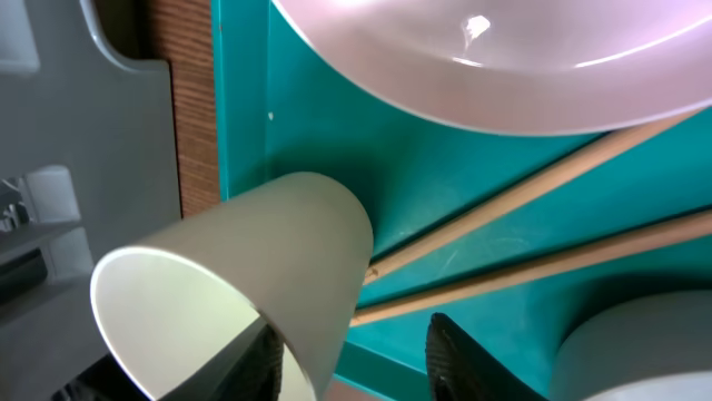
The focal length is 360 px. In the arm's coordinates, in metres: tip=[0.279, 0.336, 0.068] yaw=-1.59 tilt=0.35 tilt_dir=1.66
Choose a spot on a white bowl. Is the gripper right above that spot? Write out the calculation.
White bowl: at (523, 67)
Spot straight below the gripper: (409, 211)
Error right in the picture ≈ 0.033 m
Error up in the picture ≈ 0.061 m
Picture right, in the arm's axes = (cos(yaw), sin(yaw)) = (cos(-1.59), sin(-1.59)) = (-0.019, -1.000)
Picture up, in the arm's axes = (-sin(yaw), cos(yaw)) = (1.000, -0.019)
Move = error right × picture right + error up × picture up = 0.033 × (-0.019, -1.000) + 0.061 × (1.000, -0.019) = (0.060, -0.034) m
Goal = tip + move = (0.279, 0.336) + (0.060, -0.034) = (0.339, 0.302) m
Distance to move = √(0.060² + (-0.034)²) = 0.069 m
Lined up (within 0.02 m)? 0.069 ≥ 0.02, so no
